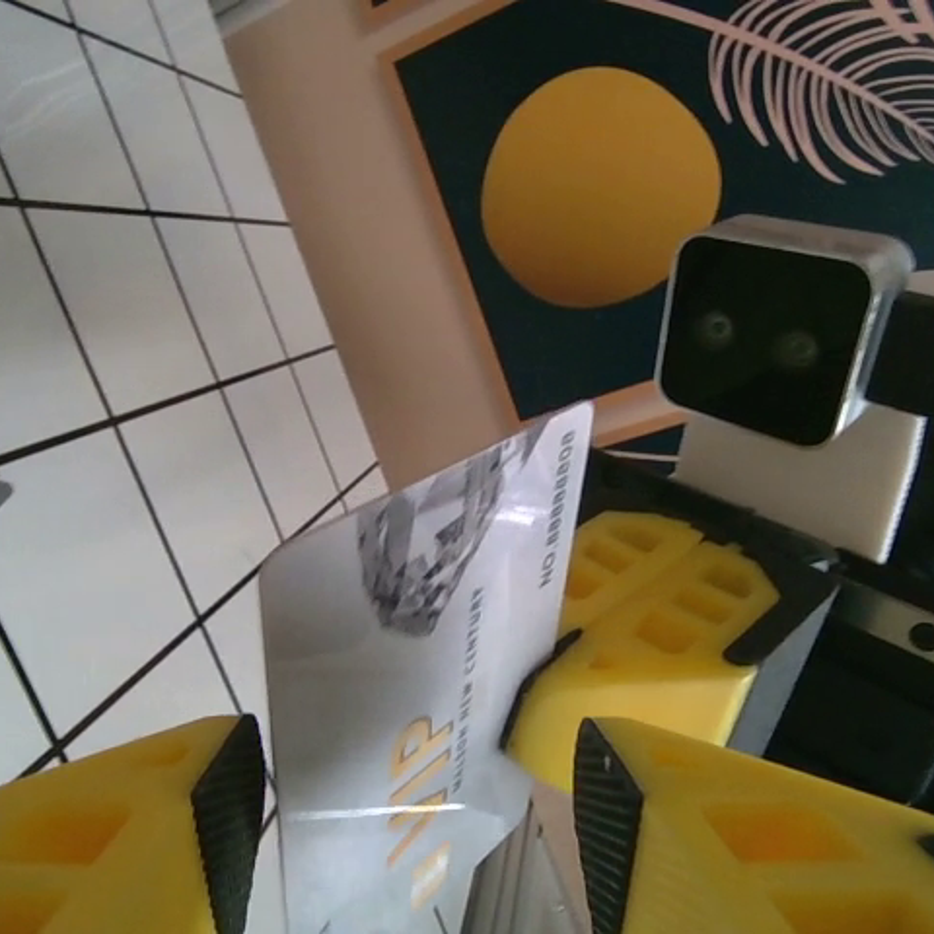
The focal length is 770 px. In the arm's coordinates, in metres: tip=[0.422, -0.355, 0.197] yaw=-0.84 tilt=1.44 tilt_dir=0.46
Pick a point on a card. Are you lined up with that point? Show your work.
Card: at (431, 664)
Going straight down, the gripper lands at: (390, 757)
Gap right in the image ≈ -0.004 m
Gap up in the image ≈ 0.009 m
Image right, in the arm's axes = (cos(yaw), sin(yaw)) = (cos(-0.84), sin(-0.84)) = (0.667, -0.745)
Image up, in the arm's axes = (-sin(yaw), cos(yaw)) = (0.745, 0.667)
Move = gap right × image right + gap up × image up = -0.004 × (0.667, -0.745) + 0.009 × (0.745, 0.667) = (0.004, 0.009) m
Goal = tip + move = (0.422, -0.355) + (0.004, 0.009) = (0.426, -0.346) m
Distance to move = √(0.004² + 0.009²) = 0.010 m
Lined up (within 0.02 m)? 0.010 < 0.02, so yes
